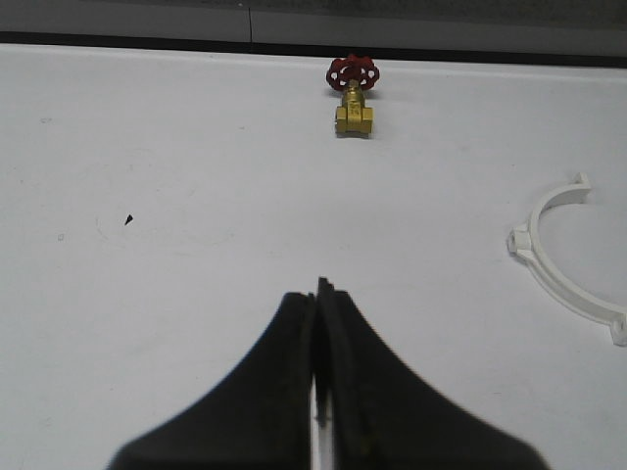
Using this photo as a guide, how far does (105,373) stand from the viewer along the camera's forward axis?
0.32 metres

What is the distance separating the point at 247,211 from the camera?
402mm

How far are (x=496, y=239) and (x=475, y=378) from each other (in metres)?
0.12

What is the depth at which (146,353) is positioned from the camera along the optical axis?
0.33m

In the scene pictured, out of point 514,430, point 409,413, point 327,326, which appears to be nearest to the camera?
point 409,413

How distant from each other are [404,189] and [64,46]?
15.53 inches

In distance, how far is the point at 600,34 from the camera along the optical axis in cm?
51.6

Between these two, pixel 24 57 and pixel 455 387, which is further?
pixel 24 57

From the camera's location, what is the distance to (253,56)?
20.75 inches

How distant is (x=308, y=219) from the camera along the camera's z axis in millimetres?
400

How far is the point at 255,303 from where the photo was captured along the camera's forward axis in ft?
1.16

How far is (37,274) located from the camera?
0.36m

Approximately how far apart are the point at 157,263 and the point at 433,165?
25.5 cm

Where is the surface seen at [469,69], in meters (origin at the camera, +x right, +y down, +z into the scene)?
(0.170, -0.158, 0.530)

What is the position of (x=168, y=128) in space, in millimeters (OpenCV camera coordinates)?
(-137, -80, 455)

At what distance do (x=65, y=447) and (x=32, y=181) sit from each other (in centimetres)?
22.4

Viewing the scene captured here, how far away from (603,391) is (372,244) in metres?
0.19

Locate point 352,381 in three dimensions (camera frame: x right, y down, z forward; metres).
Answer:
(0.006, 0.026, 0.076)

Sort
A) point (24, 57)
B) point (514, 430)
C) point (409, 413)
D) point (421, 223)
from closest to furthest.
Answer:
point (409, 413)
point (514, 430)
point (421, 223)
point (24, 57)

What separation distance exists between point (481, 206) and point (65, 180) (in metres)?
0.36

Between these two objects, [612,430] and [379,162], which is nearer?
[612,430]

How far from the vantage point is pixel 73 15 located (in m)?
0.51

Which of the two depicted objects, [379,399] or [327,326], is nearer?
[379,399]
